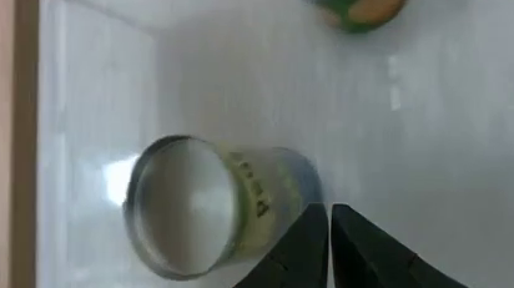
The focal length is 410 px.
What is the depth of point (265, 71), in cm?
28.5
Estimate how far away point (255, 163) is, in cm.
20.7
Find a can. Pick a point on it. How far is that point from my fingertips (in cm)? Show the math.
Where the fingertips would meet: pixel (329, 221), depth ≈ 11.0 cm
Can: pixel (217, 198), depth ≈ 18.1 cm
Forward = object depth − fingertip depth = 18.1 − 11.0 = 7.1 cm
Right of the fingertips ≈ -4.3 cm
Down from the fingertips ≈ 0.2 cm
Total distance = √(forward² + right² + down²) = √(7.1² + (-4.3)² + 0.2²) = 8.3 cm
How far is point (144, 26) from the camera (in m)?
0.34
